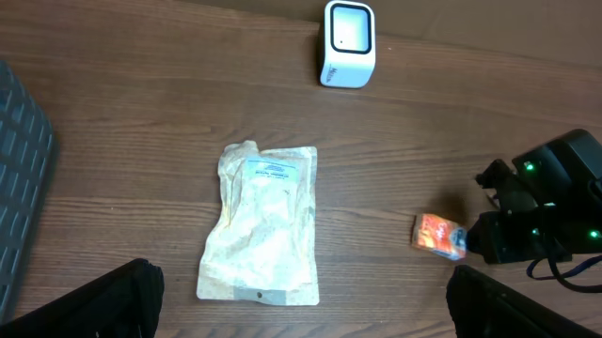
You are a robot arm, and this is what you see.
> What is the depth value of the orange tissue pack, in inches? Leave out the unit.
18.5
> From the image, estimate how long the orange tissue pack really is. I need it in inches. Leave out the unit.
3.3
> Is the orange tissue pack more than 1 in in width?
Yes.
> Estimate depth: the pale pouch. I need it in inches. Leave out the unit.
15.5
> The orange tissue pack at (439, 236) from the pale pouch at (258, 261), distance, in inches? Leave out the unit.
11.0
